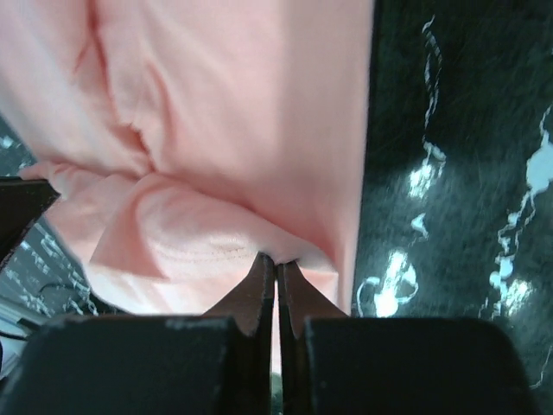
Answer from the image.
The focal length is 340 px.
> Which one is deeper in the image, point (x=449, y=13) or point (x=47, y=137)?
point (x=47, y=137)
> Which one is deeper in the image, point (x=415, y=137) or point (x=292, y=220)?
point (x=292, y=220)
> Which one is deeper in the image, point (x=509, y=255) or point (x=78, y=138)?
point (x=78, y=138)
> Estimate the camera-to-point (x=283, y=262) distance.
about 4.8 in
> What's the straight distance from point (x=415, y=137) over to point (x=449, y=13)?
about 1.6 in
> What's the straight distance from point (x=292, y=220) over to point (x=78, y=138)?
about 5.2 in
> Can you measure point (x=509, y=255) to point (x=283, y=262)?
about 3.8 in
